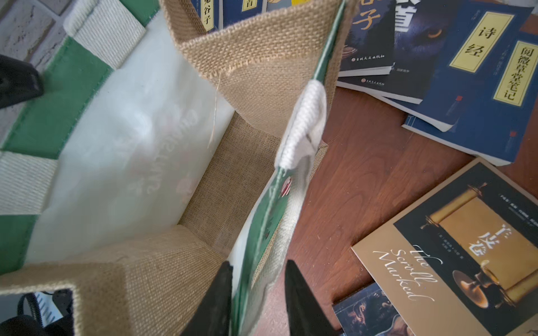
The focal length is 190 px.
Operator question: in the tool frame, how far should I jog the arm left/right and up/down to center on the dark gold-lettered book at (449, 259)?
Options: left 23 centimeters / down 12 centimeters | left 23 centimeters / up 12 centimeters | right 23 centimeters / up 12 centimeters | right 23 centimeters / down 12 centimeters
right 23 centimeters / down 12 centimeters
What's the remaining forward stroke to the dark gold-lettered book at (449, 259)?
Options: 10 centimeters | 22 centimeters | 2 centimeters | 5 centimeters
10 centimeters
